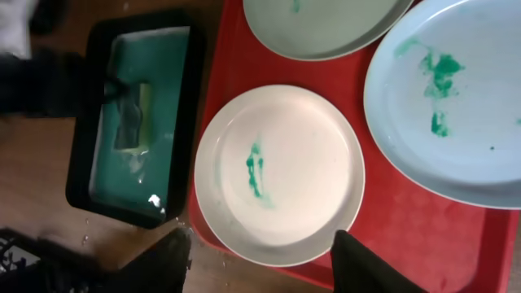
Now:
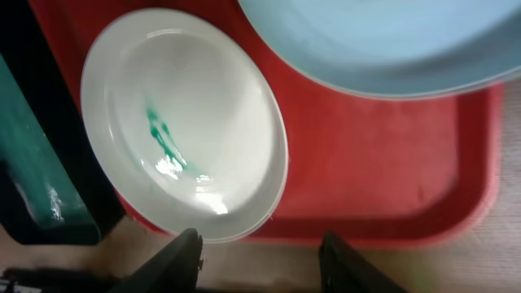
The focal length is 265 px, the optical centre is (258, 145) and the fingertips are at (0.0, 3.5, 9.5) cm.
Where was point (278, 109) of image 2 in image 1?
[361, 185]
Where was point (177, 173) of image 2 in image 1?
[248, 199]
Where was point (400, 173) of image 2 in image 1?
[432, 261]
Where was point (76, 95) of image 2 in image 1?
[206, 116]
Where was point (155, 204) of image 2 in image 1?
[216, 216]
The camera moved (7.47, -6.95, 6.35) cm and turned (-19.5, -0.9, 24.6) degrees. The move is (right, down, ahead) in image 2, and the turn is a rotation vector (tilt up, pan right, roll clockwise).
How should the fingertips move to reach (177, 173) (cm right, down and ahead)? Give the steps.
In image 1: (248, 199)
Lens distortion: small
Without the rotation = (248, 199) rotated by (19.5, 0.9, -24.6) degrees = (256, 109)
Disparity in x = 256 - 177 = 79 px
Pixels from centre = 256 - 258 = -2 px
Depth = (focal length * move right - pixels from centre * move ahead) / disparity = (265 * 7.47 - (-2) * 6.35) / 79 = (1979.55 - (-12.7)) / 79 = 1992.25 / 79 = 25.2 cm
Right of the camera = (x - centre x) * depth / focal length = (177 - 258) * 25.2 / 265 = -7.7 cm
Down from the camera = (y - centre y) * depth / focal length = (173 - 145) * 25.2 / 265 = 2.7 cm
From the fingertips = (right, down, depth) - fingertips = (-7.7, 2.7, 25.2) - (0.0, 3.5, 9.5) = (-7.7, -0.8, 15.7) cm
Would closing now pinch that exact spot? no
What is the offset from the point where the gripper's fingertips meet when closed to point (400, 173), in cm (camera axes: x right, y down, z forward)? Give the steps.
In image 1: (432, 261)
Lens distortion: small
Without the rotation = (432, 261) rotated by (19.5, 0.9, -24.6) degrees = (444, 88)
Disparity in y = 88 - 173 = -85 px
Pixels from centre = 88 - 145 = -57 px
Depth = (focal length * move down - pixels from centre * move ahead) / disparity = (265 * (-6.95) - (-57) * 6.35) / (-85) = (-1841.75 - (-361.95)) / (-85) = -1479.8 / (-85) = 17.4 cm
Right of the camera ≈ 9.5 cm
Down from the camera ≈ 1.9 cm
From the fingertips = (right, down, depth) - fingertips = (9.5, 1.9, 17.4) - (0.0, 3.5, 9.5) = (9.5, -1.6, 7.9) cm
Would closing now pinch that exact spot? no
